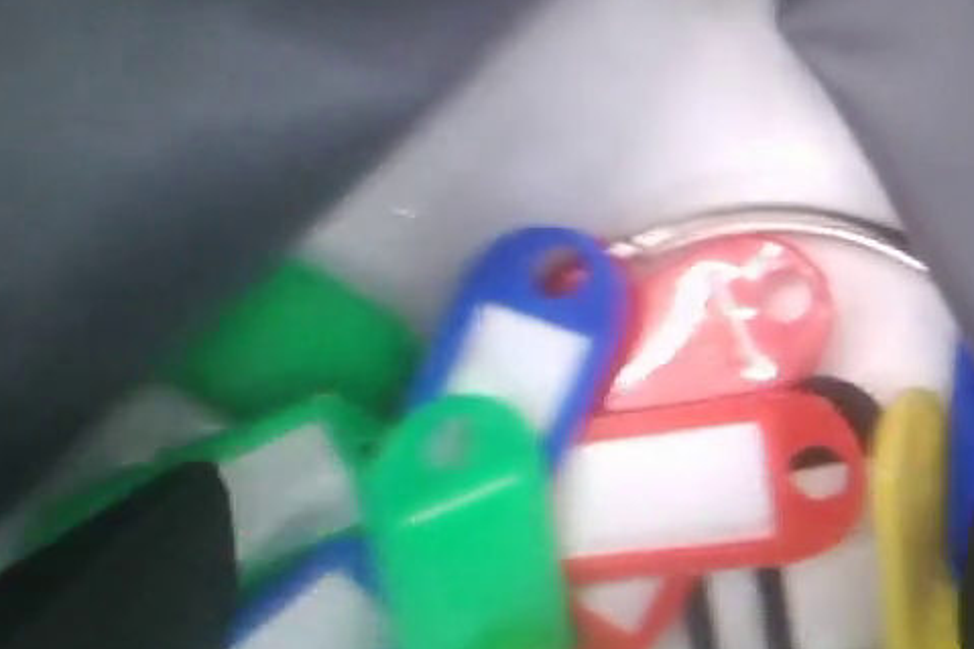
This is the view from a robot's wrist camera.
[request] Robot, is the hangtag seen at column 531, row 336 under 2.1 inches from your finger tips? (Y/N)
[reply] Y
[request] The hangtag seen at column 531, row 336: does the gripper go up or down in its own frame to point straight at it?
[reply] up
